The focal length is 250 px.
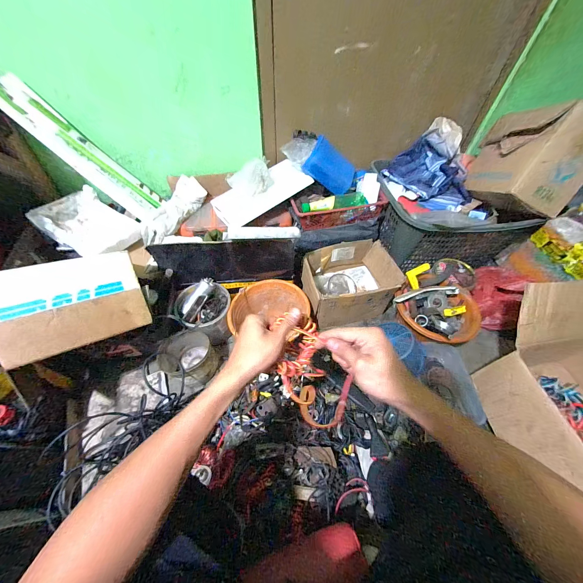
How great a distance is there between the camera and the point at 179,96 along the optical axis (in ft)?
2.38

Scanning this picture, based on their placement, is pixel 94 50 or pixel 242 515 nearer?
pixel 242 515

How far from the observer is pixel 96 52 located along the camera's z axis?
0.64m

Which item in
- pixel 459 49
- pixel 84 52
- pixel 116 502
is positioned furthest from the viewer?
pixel 459 49

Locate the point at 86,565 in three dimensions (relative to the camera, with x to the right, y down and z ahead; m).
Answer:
(-0.171, 0.229, 0.208)

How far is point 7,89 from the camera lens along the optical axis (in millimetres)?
594

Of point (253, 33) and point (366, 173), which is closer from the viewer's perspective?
point (253, 33)

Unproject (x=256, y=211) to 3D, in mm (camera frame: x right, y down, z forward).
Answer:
(-116, -262, 817)

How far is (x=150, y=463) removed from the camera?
0.26m

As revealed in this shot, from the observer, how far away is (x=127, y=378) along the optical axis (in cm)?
80.8

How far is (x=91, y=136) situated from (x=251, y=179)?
494mm

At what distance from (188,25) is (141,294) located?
70.4 centimetres

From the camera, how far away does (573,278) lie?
73.3 cm

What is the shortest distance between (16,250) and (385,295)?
1.15m

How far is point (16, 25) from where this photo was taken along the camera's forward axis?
57.6 cm

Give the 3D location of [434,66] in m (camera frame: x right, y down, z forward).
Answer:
(0.466, -0.735, 0.811)

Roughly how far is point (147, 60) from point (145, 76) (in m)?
0.04

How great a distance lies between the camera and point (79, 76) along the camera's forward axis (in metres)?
0.66

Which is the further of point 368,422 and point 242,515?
point 368,422

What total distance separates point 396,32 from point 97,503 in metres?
1.16

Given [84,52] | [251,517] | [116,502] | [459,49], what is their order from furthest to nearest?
[459,49], [84,52], [251,517], [116,502]

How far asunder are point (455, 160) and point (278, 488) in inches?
47.69

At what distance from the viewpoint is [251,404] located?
2.174 ft
